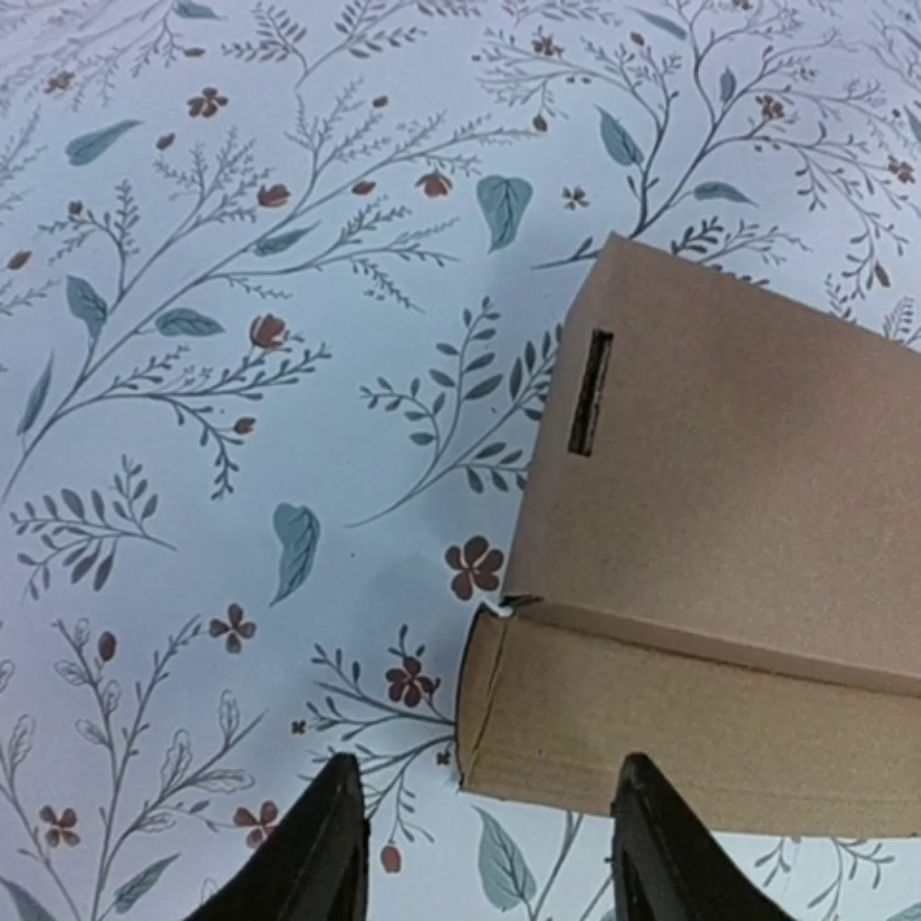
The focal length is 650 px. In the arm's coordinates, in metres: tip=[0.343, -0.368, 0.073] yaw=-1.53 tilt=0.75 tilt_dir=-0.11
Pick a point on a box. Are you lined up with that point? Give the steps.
Box: pixel (795, 545)
Where the gripper would land if it went straight down: (453, 734)
Error right in the picture ≈ 0.071 m
Error up in the picture ≈ 0.043 m
Picture right, in the arm's axes = (cos(yaw), sin(yaw)) = (cos(-1.53), sin(-1.53)) = (0.041, -0.999)
Picture up, in the arm's axes = (-sin(yaw), cos(yaw)) = (0.999, 0.041)
Move = error right × picture right + error up × picture up = 0.071 × (0.041, -0.999) + 0.043 × (0.999, 0.041) = (0.046, -0.069) m
Goal = tip + move = (0.343, -0.368) + (0.046, -0.069) = (0.389, -0.437) m
Length of the move = √(0.046² + (-0.069)²) = 0.083 m
Lined up (within 0.02 m)? 0.083 ≥ 0.02, so no
